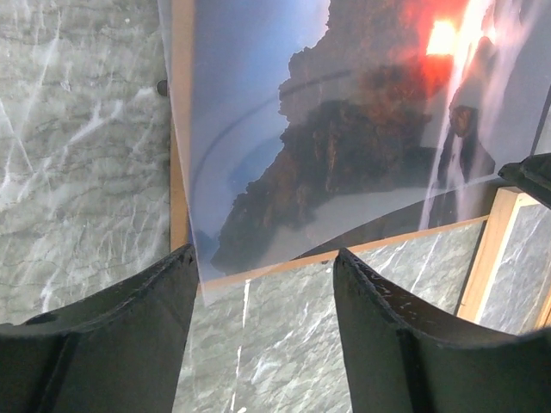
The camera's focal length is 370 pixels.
Seen from the camera, point (251, 311) lies at a depth of 245 mm.
Seen from the camera, point (166, 184) lies at a depth of 184 mm.
The segment joining point (260, 298) and point (289, 313) has a length of 33 mm.
The segment joining point (394, 245) and point (166, 184) has a length of 207 mm.
The distance from the camera to point (260, 298) comes out to 245 mm.
Of point (84, 300) and point (289, 313), the one nearer the lens is point (84, 300).
